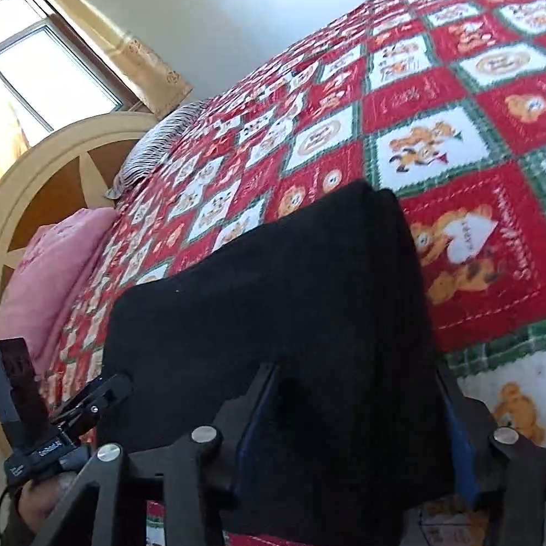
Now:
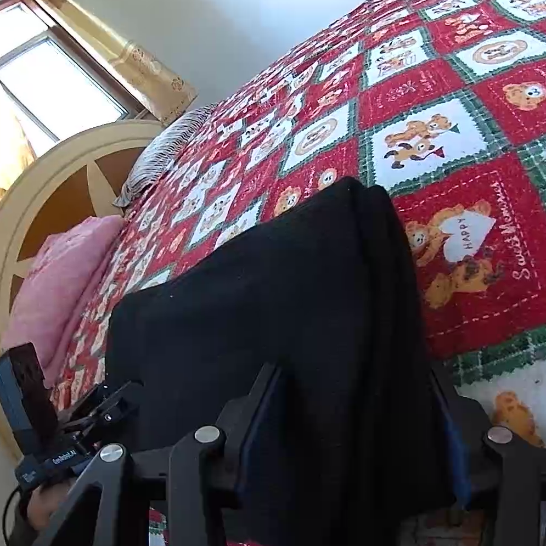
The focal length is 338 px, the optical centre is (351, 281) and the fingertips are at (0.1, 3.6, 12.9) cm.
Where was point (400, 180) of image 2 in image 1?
[405, 183]
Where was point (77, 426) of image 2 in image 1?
[64, 418]
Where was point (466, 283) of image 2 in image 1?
[469, 282]
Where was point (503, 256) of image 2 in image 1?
[504, 257]
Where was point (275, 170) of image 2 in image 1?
[277, 169]
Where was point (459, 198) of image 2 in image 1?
[462, 202]
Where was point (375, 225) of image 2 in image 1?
[385, 229]
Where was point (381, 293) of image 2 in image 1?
[393, 293]
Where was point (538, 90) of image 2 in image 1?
[539, 103]
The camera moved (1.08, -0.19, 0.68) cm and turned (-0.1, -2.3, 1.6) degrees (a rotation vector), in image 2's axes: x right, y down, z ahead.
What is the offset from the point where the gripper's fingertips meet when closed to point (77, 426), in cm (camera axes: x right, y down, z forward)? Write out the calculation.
Same point in image 1: (64, 418)
Lens distortion: too large to triangulate
Depth ≈ 16.8 cm
Right of the camera ≈ -20.0 cm
Down from the camera ≈ 10.6 cm
From the fingertips = (right, down, depth) - fingertips = (-20.0, 10.6, 16.8) - (0.1, 3.6, 12.9) = (-20.1, 7.0, 3.9) cm
Between the fingers? no
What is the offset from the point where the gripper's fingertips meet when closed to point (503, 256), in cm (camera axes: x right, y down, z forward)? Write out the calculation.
Same point in image 1: (504, 257)
Lens distortion: too large to triangulate
Depth ≈ 11.9 cm
Right of the camera ≈ 5.8 cm
Down from the camera ≈ -0.9 cm
From the fingertips = (right, down, depth) - fingertips = (5.8, -0.9, 11.9) - (0.1, 3.6, 12.9) = (5.7, -4.5, -1.0) cm
Between the fingers? no
